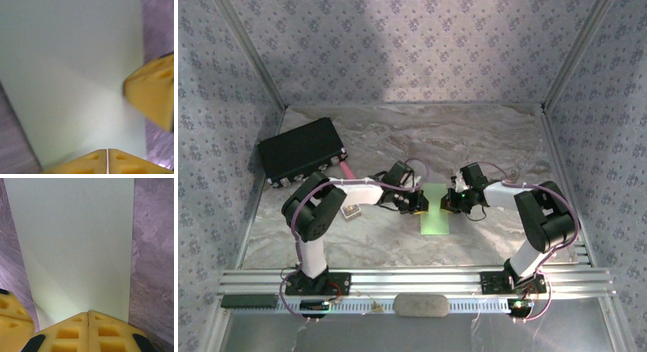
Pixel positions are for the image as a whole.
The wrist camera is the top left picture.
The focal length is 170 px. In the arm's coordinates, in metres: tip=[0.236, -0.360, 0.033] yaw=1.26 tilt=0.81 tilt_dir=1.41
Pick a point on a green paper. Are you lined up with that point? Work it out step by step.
Green paper: at (68, 65)
Where the gripper would land if lowered straight down: (83, 142)
Error right in the picture: about -0.008 m
Error up in the picture: about 0.051 m
Picture right, in the arm's axes = (cos(yaw), sin(yaw)) = (cos(1.26), sin(1.26)) = (0.306, 0.952)
Picture up, in the arm's axes = (-sin(yaw), cos(yaw)) = (-0.952, 0.306)
Move = error right * picture right + error up * picture up = -0.008 * (0.306, 0.952) + 0.051 * (-0.952, 0.306) = (-0.051, 0.008) m
Target = tip + move = (0.236, -0.360) + (-0.051, 0.008) = (0.185, -0.352) m
Length of the move = sqrt((-0.051)^2 + 0.008^2) = 0.052 m
Lined up (within 0.02 m)? 0.052 >= 0.02, so no
